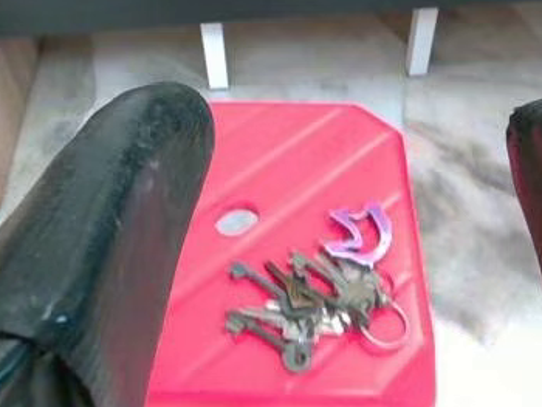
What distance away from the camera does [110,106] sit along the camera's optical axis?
0.083 meters

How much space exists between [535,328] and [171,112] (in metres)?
0.913

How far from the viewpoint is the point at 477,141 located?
44.34 inches

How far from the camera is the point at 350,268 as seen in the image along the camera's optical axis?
1.365 feet

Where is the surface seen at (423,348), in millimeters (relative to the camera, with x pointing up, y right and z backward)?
(-90, 95, -393)

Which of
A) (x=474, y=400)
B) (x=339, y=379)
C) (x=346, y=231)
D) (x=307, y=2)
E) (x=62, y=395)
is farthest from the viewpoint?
(x=307, y=2)

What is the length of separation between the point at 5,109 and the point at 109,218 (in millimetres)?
1149

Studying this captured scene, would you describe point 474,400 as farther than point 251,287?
Yes

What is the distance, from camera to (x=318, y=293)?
0.405m

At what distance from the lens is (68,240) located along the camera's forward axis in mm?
63

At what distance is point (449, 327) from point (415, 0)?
0.527 metres

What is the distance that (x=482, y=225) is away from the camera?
3.291 ft

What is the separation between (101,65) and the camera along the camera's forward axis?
1.308 metres

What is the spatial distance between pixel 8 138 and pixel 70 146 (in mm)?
1136

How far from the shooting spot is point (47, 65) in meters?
1.308

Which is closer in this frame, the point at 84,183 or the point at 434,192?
the point at 84,183

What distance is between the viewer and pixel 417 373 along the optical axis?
0.389 meters

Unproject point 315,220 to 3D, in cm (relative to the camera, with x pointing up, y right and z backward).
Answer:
(-1.2, 3.2, -45.6)

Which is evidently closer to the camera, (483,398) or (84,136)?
(84,136)

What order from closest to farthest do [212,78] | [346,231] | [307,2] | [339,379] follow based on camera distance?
[339,379] → [346,231] → [307,2] → [212,78]

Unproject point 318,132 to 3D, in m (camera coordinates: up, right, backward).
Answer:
(0.060, 0.039, -0.520)

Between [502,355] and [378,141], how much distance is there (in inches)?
19.59

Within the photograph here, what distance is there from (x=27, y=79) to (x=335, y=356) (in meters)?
1.028
